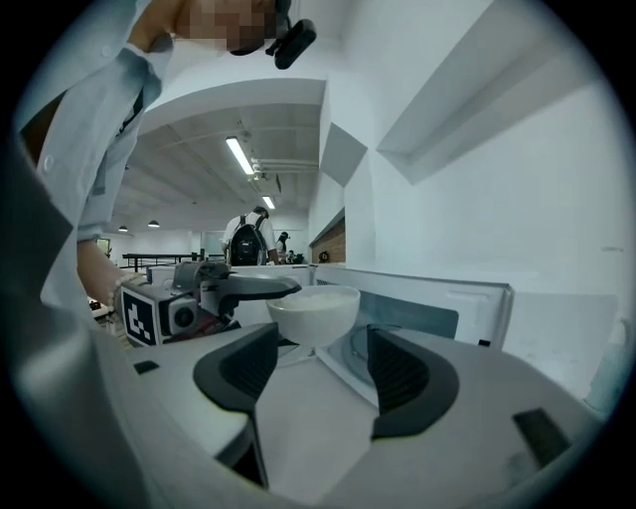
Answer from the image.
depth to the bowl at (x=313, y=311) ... 10.9 cm
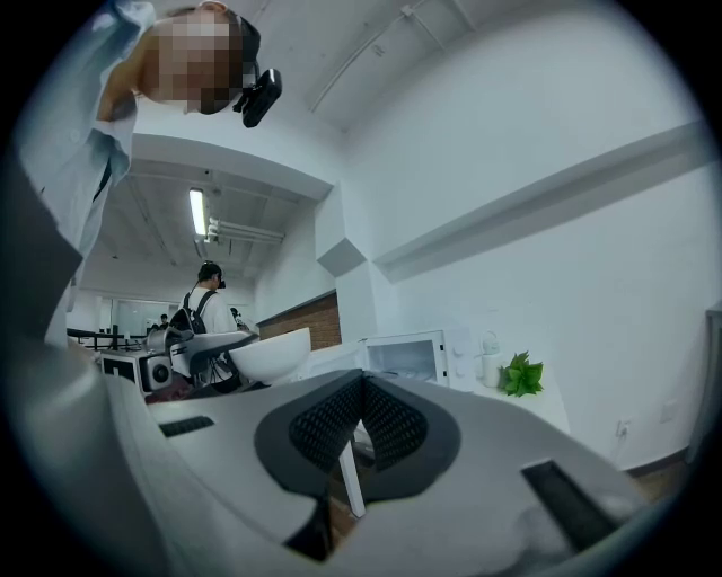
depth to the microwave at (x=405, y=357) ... 86.6 cm
